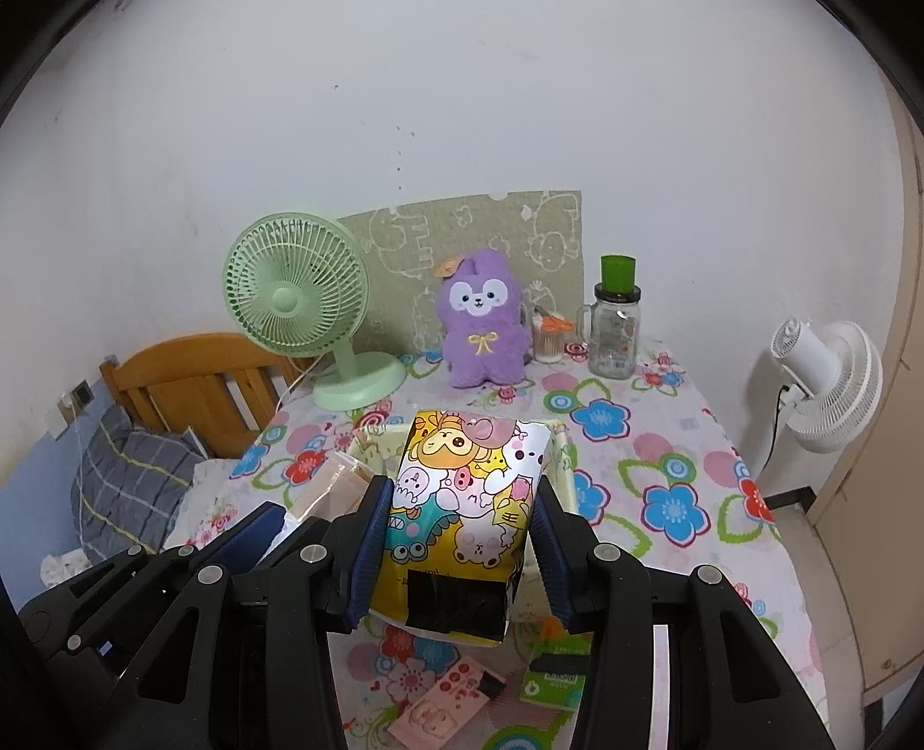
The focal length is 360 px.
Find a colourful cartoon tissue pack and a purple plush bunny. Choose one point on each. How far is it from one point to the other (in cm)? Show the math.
Colourful cartoon tissue pack: pixel (469, 472), depth ≈ 11.0 cm
Purple plush bunny: pixel (485, 342), depth ≈ 52.8 cm
Gap across the image ≈ 11.0 cm
Depth gap = 52.8 - 11.0 = 41.8 cm
Distance = sqrt(gap across the image^2 + depth gap^2) = sqrt(11.0^2 + 41.8^2) = 43.2 cm
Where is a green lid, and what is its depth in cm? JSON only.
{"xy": [617, 269], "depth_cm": 44.1}
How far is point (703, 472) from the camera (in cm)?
34.0
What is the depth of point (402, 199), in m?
0.539
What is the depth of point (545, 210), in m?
0.527
